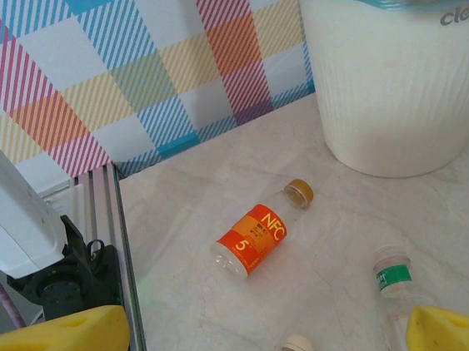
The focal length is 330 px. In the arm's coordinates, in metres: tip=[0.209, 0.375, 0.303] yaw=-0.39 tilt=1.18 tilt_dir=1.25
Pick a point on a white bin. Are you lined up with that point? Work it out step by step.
White bin: pixel (404, 76)
Where the gripper would land if lowered vertically: below the image
Gap right in the image ≈ 0.130 m
Gap up in the image ≈ 0.285 m
Image right, in the arm's axes = (cos(yaw), sin(yaw)) = (cos(-0.39), sin(-0.39)) = (0.925, -0.380)
Image up, in the arm's axes = (-sin(yaw), cos(yaw)) = (0.380, 0.925)
Move = gap right × image right + gap up × image up = 0.130 × (0.925, -0.380) + 0.285 × (0.380, 0.925) = (0.229, 0.214) m
Target = tip + move = (0.209, 0.375) + (0.229, 0.214) = (0.438, 0.589) m
Length of the move = √(0.229² + 0.214²) = 0.313 m
Lined up (within 0.02 m)? 0.313 ≥ 0.02, so no
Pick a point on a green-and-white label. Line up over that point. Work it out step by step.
Green-and-white label: pixel (396, 274)
Where the gripper would land if lowered vertically: below the image
Gap right in the image ≈ 0.094 m
Gap up in the image ≈ 0.129 m
Image right, in the arm's axes = (cos(yaw), sin(yaw)) = (cos(-0.39), sin(-0.39)) = (0.925, -0.380)
Image up, in the arm's axes = (-sin(yaw), cos(yaw)) = (0.380, 0.925)
Move = gap right × image right + gap up × image up = 0.094 × (0.925, -0.380) + 0.129 × (0.380, 0.925) = (0.136, 0.084) m
Target = tip + move = (0.209, 0.375) + (0.136, 0.084) = (0.345, 0.459) m
Length of the move = √(0.136² + 0.084²) = 0.160 m
Lined up before moving (within 0.02 m)? 0.160 ≥ 0.02, so no
